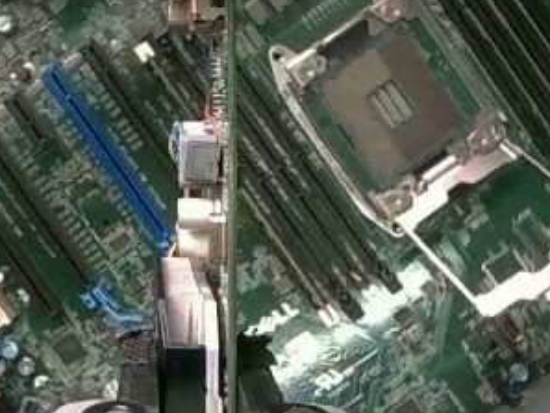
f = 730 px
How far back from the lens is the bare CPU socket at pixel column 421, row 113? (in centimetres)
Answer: 33.9 cm
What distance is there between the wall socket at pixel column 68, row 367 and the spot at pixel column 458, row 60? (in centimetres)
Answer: Not visible
